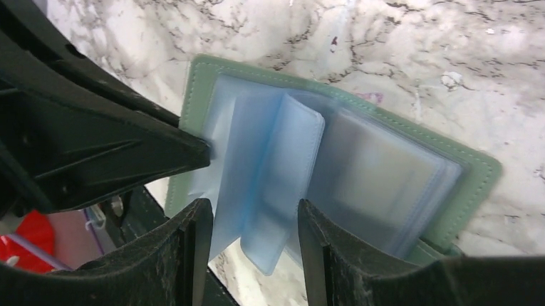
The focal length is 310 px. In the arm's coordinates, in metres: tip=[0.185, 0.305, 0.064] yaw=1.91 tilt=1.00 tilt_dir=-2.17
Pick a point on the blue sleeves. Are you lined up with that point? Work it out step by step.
Blue sleeves: pixel (281, 171)
Spot straight below the gripper: (273, 200)
Offset right in the picture: about 0.005 m
Offset up in the picture: about 0.015 m
Picture right, in the arm's axes = (cos(yaw), sin(yaw)) = (cos(1.91), sin(1.91)) = (-0.333, 0.943)
Picture up, in the arm's axes = (-sin(yaw), cos(yaw)) = (-0.943, -0.333)
Move = offset right * picture right + offset up * picture up = 0.005 * (-0.333, 0.943) + 0.015 * (-0.943, -0.333) = (-0.016, 0.000) m
Target = tip + move = (0.185, 0.305) + (-0.016, 0.000) = (0.169, 0.305) m
Length of the move = sqrt((-0.016)^2 + 0.000^2) = 0.016 m
Lined up (within 0.02 m)? 0.016 < 0.02, so yes
